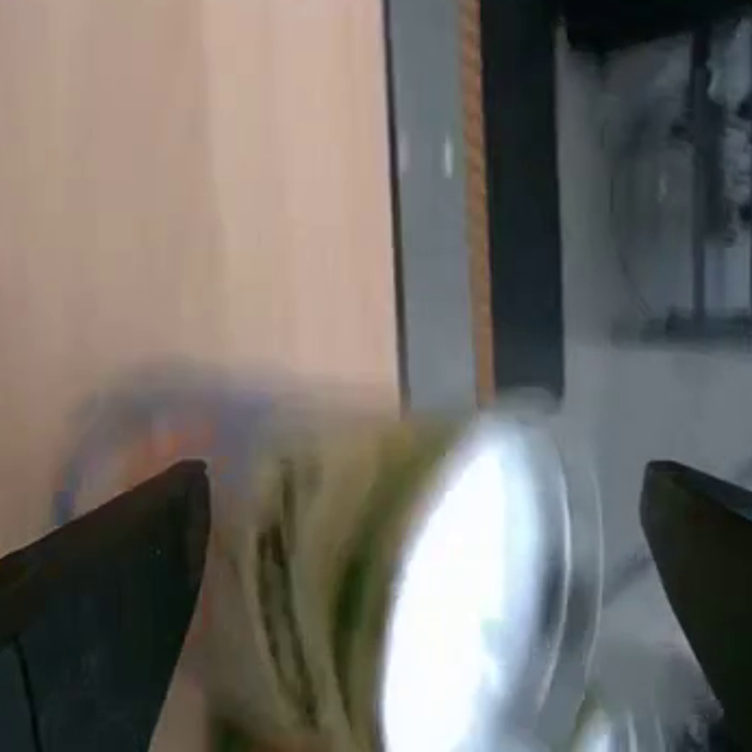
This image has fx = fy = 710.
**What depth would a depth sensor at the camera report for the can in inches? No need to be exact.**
4 inches

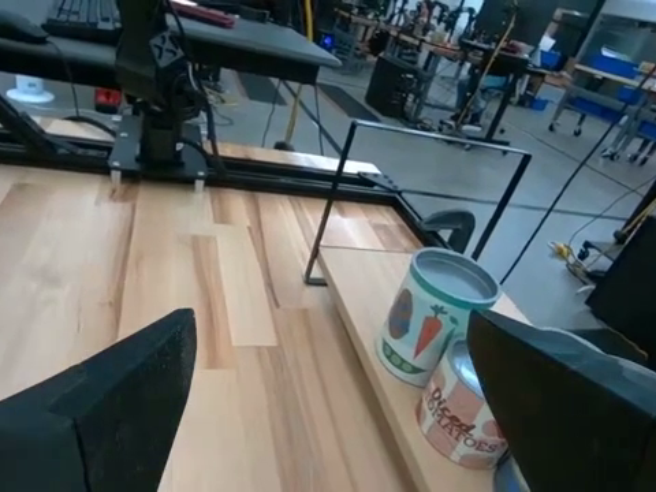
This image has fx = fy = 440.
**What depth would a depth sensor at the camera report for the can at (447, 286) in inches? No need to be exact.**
12 inches

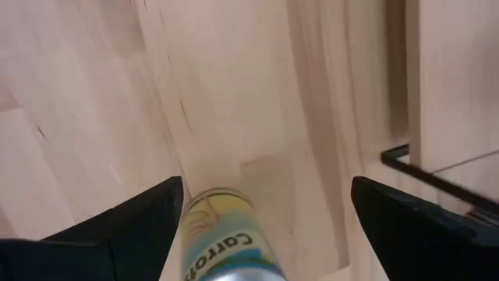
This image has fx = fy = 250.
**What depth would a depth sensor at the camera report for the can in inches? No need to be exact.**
6 inches

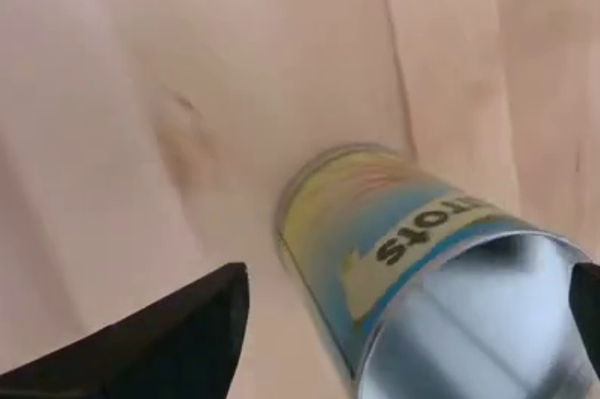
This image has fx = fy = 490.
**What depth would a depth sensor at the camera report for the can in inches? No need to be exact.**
4 inches

